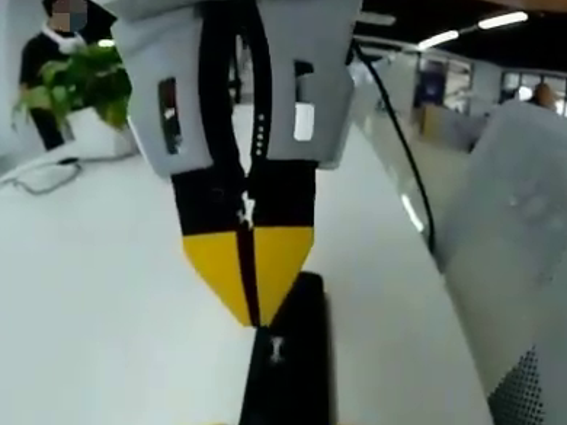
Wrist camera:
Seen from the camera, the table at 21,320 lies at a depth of 6.6 inches.
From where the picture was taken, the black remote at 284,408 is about 4.1 inches away.
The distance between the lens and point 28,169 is 28.6 inches.
